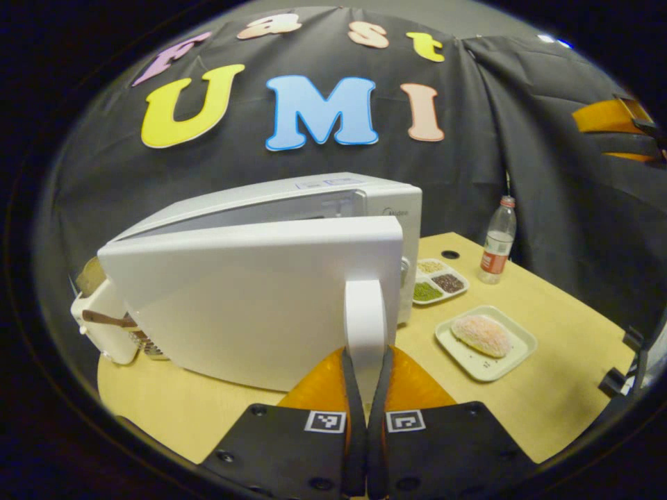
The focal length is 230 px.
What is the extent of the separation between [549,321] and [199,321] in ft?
1.986

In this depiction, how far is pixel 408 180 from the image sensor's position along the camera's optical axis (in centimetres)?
72.3

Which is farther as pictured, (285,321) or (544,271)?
(544,271)

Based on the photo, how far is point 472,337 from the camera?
0.970ft

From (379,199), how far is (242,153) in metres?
0.514

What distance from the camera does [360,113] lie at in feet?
1.928

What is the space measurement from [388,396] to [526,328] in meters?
0.436

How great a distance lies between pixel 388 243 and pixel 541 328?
1.511 ft

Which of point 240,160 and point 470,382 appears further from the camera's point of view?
point 240,160

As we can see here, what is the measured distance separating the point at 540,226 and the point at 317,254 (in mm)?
960

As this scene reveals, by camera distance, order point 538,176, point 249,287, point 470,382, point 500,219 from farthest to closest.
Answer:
point 538,176
point 500,219
point 470,382
point 249,287

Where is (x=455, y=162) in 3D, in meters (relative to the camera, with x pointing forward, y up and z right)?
(0.732, 0.412, 0.476)

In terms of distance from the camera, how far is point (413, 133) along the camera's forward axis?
65.8cm

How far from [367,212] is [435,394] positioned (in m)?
0.214

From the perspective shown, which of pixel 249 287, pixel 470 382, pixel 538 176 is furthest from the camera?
pixel 538 176

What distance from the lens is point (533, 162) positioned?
522 mm

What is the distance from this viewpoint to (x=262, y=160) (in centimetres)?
58.0

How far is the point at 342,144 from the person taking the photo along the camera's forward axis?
62.2 cm

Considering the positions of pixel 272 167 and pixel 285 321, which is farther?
pixel 272 167

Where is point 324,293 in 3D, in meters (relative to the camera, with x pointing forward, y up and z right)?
(0.138, -0.031, -0.006)

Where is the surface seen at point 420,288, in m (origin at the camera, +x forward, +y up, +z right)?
(0.461, -0.099, 0.193)

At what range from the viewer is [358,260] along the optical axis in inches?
5.02

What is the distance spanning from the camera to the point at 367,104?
0.578m
